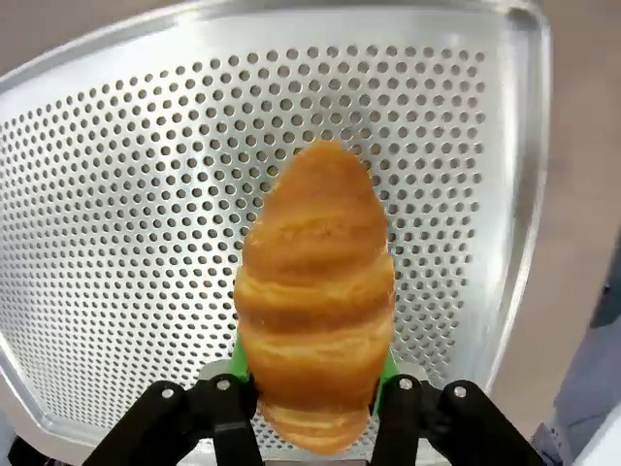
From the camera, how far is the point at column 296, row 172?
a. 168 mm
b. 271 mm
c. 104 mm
c. 104 mm
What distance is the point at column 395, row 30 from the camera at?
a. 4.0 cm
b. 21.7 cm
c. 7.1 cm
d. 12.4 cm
d. 12.4 cm
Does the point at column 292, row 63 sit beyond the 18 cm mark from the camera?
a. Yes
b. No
b. No
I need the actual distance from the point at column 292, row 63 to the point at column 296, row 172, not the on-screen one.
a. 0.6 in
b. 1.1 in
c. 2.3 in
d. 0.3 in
c. 2.3 in
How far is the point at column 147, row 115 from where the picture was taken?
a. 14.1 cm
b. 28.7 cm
a. 14.1 cm
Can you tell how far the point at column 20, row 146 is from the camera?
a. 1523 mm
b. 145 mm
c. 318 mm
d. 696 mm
b. 145 mm
